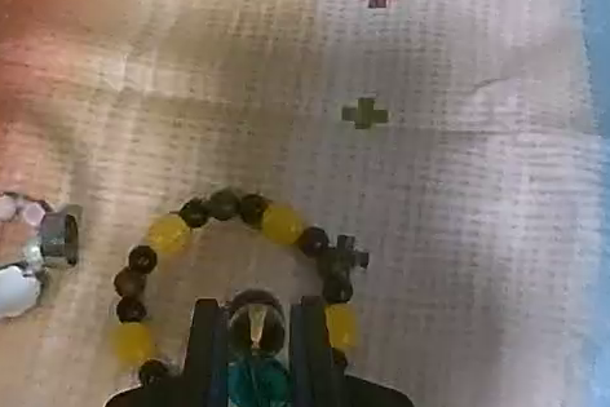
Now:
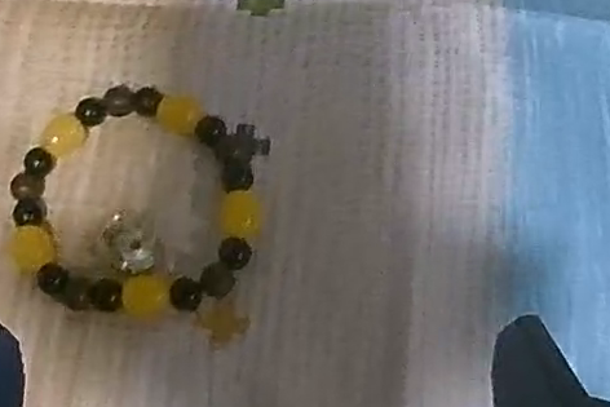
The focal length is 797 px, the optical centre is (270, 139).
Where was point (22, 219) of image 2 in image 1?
[126, 315]
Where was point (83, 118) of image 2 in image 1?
[188, 219]
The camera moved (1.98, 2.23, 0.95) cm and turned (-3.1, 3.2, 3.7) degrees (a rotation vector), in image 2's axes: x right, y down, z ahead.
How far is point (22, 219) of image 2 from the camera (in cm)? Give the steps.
In image 1: (126, 315)
Lens distortion: too large to triangulate
Depth ≈ 23.9 cm
